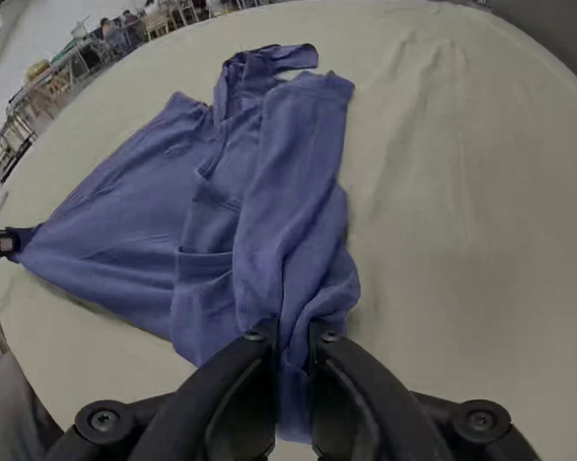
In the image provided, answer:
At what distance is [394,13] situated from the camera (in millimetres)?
479

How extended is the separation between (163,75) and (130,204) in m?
0.471

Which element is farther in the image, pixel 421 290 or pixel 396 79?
pixel 396 79

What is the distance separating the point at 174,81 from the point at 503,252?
0.596 metres

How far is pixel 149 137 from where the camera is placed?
285mm

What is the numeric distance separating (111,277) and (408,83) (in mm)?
401

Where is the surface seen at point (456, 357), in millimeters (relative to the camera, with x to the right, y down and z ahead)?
(99, 78, 114)

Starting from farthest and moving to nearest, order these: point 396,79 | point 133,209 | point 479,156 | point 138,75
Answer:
point 138,75 > point 396,79 > point 133,209 > point 479,156

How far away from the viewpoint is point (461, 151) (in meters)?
0.189

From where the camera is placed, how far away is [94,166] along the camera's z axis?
31.7cm

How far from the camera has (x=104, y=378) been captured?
0.145 m

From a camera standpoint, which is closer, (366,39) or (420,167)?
(420,167)

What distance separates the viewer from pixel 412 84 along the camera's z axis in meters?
0.259

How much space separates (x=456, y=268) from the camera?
0.141m

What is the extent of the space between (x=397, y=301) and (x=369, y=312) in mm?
19

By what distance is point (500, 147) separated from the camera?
0.181 m

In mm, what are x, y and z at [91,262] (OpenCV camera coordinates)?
(-195, 35, 196)

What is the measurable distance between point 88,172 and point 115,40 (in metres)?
6.777

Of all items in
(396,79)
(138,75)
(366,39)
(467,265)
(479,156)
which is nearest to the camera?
(467,265)

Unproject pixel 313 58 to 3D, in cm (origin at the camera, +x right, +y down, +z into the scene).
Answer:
(4.0, -26.7, 32.5)

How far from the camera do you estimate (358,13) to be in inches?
19.83

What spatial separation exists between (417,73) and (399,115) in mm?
126

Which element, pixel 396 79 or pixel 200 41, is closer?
pixel 396 79
